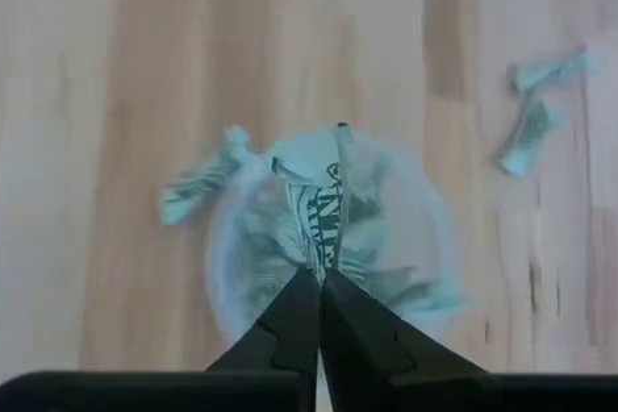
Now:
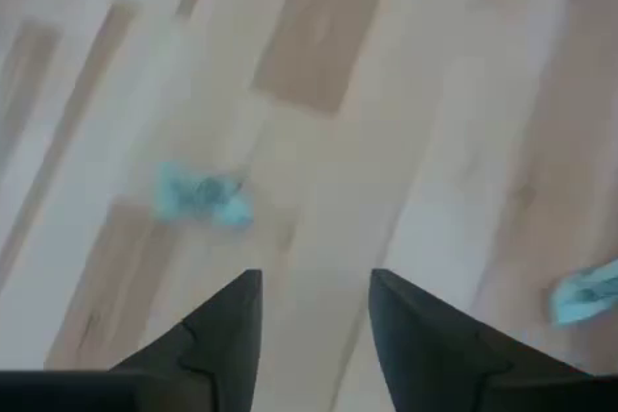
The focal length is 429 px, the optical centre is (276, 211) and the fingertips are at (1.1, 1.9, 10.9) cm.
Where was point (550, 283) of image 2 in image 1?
[155, 189]
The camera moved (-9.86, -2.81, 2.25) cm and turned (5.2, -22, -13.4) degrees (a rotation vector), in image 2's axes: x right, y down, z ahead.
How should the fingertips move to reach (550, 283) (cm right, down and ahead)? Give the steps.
In image 1: (155, 189)
Lens distortion: small
With the camera's turn undone = (155, 189) rotated by (-5.2, 22, 13.4) degrees = (325, 221)
Disparity in x = 325 - 550 = -225 px
Pixels from centre = 325 - 276 = 49 px
Depth = (focal length * move right - pixels from centre * move ahead) / disparity = (429 * (-9.86) - 49 * 2.25) / (-225) = (-4229.94 - 110.25) / (-225) = -4340.19 / (-225) = 19.3 cm
Right of the camera: about 12.5 cm
Down from the camera: about 3.3 cm
From the fingertips = (right, down, depth) - fingertips = (12.5, 3.3, 19.3) - (1.1, 1.9, 10.9) = (11.4, 1.4, 8.4) cm
Between the fingers? no
